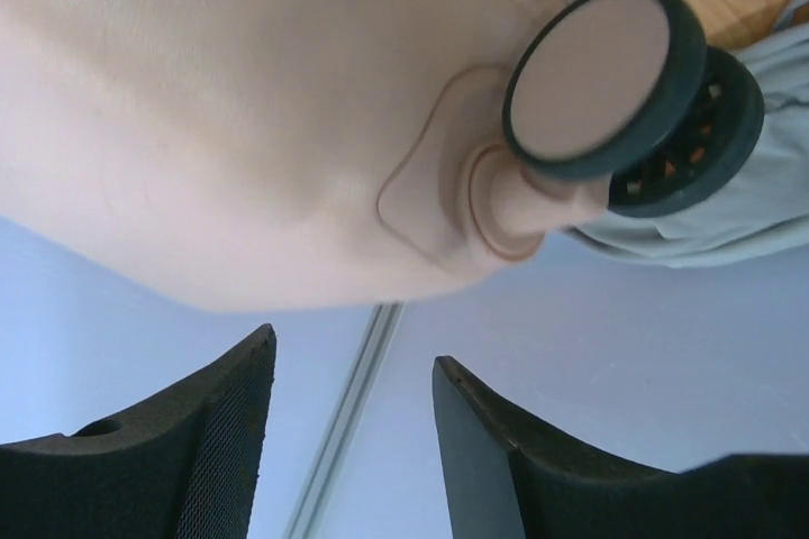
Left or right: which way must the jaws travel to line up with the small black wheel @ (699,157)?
right

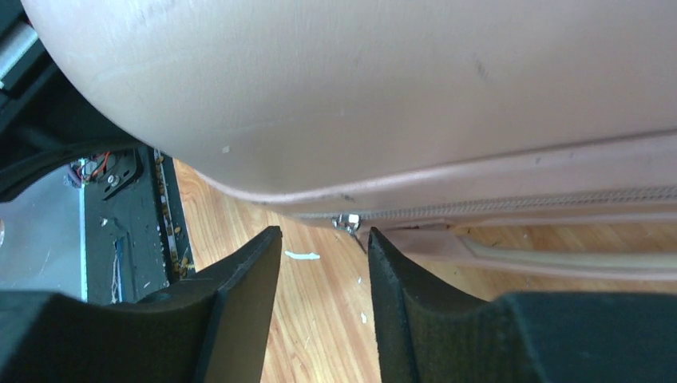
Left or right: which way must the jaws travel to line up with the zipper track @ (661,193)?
right

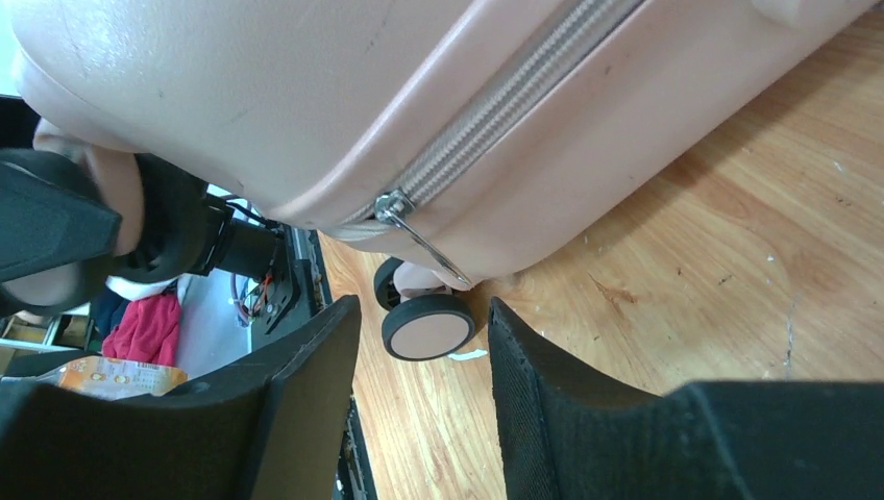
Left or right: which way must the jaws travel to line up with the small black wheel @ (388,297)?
left

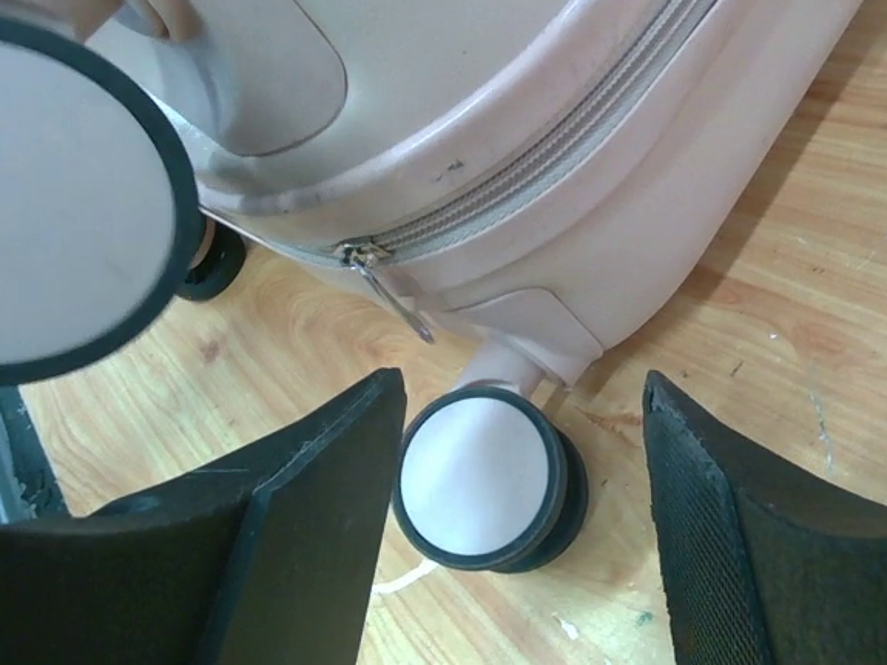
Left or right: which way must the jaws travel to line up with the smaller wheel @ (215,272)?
left

